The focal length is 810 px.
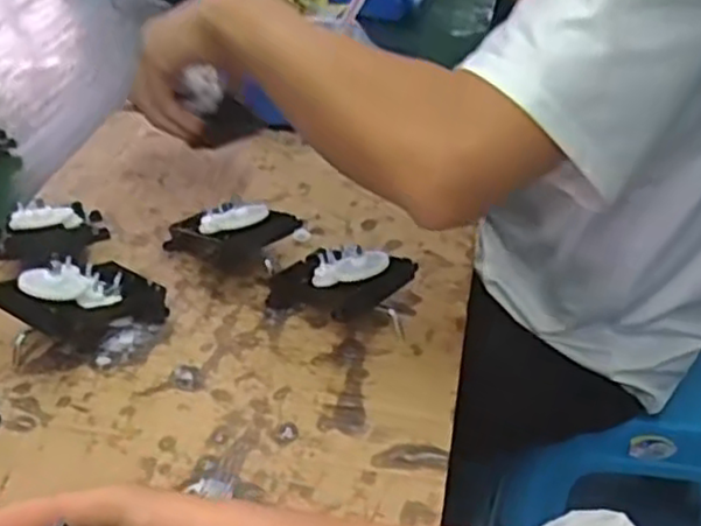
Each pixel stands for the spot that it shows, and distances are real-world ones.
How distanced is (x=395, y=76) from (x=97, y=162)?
1.278ft

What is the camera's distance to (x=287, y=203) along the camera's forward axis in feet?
2.546

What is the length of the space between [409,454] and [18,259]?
335 mm

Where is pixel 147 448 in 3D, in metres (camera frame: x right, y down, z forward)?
(-0.127, 0.117, 0.517)

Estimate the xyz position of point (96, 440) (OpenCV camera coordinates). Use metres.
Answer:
(-0.160, 0.113, 0.522)

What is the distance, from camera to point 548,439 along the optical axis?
34.97 inches

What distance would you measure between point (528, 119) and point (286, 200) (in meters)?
0.337

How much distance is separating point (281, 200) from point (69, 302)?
0.840ft

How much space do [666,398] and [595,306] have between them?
18.3cm

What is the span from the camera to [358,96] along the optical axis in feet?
1.769

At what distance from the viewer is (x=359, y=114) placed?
0.530 metres

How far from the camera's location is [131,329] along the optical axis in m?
0.603

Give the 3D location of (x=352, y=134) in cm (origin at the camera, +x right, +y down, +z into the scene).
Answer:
(0.2, -8.3, 53.2)

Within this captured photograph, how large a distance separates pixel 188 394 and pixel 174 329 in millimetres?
71

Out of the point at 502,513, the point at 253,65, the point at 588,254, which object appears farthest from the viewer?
the point at 502,513

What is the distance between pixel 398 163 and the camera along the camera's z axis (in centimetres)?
51.1

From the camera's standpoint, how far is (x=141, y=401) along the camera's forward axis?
548 millimetres

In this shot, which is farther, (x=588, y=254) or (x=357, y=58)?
(x=588, y=254)

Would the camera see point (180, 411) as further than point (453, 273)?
No

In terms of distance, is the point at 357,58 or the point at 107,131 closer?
the point at 357,58

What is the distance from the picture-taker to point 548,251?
2.530 ft

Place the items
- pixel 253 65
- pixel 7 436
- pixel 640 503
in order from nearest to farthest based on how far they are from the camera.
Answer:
pixel 7 436
pixel 253 65
pixel 640 503

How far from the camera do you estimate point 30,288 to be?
567mm
